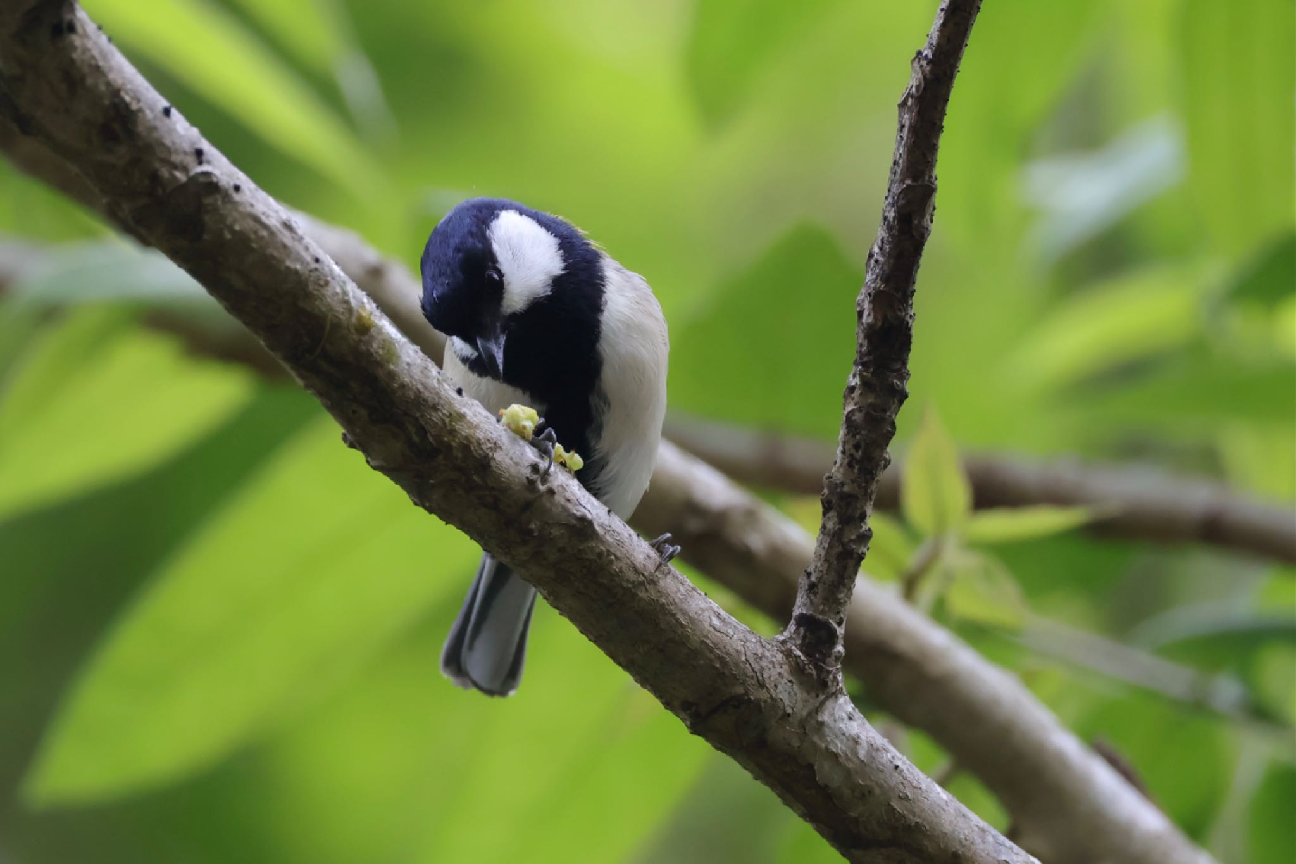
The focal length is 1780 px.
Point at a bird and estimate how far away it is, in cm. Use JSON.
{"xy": [552, 369], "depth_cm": 41.4}
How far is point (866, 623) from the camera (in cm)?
41.3
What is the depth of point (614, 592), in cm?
31.7
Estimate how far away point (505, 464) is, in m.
0.308
